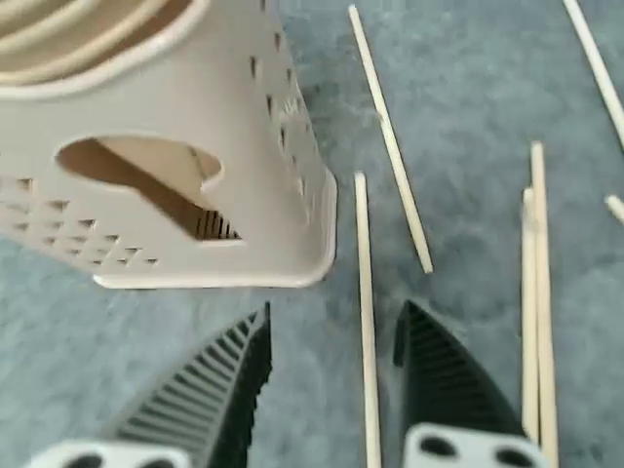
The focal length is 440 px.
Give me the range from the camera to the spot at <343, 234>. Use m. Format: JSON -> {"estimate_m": 0.202}
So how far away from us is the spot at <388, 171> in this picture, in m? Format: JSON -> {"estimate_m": 0.204}
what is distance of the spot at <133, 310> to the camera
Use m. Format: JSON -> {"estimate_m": 0.208}
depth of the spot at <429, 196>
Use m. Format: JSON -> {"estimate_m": 0.200}
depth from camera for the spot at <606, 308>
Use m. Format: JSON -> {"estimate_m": 0.181}
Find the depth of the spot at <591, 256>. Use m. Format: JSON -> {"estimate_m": 0.185}
